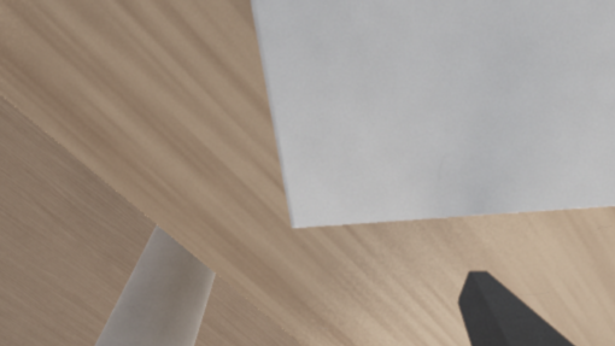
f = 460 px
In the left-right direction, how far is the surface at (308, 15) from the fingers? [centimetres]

Compared with the fingertips, the surface at (308, 15) sits off to the side by 1.8 centimeters right.

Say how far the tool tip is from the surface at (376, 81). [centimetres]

The surface at (376, 81) is located 5.1 centimeters from the end effector's fingertips.

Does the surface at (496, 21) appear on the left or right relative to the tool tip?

Relative to my fingers, the surface at (496, 21) is on my right.

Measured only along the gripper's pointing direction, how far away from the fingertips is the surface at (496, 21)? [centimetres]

The gripper's remaining advance to be level with the surface at (496, 21) is 0.7 centimeters.

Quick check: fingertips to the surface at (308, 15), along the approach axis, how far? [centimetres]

Along the gripper's pointing direction, the surface at (308, 15) lies ahead of the fingertips by 0.9 centimeters.

